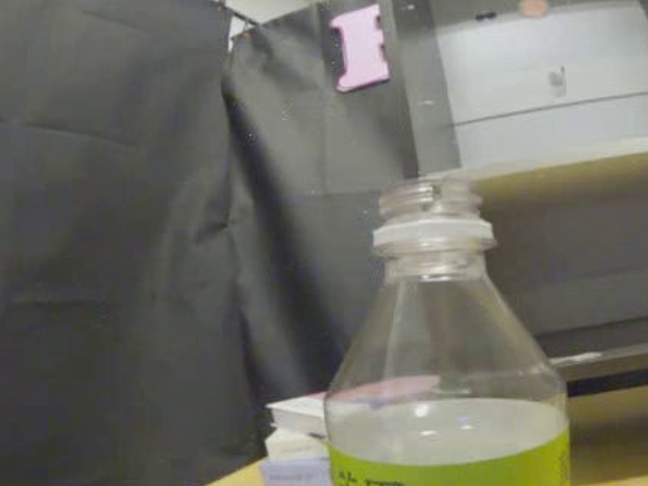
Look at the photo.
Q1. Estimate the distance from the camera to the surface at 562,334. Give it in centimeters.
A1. Around 56.6 centimeters.

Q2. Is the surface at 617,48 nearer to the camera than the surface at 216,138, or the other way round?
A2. The surface at 617,48.

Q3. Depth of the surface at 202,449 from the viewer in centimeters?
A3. Around 94.3 centimeters.

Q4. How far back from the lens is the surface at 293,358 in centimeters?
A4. Around 109.0 centimeters.

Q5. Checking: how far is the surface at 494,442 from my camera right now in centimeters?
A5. Around 8.7 centimeters.

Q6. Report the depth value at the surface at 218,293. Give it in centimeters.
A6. Around 111.7 centimeters.

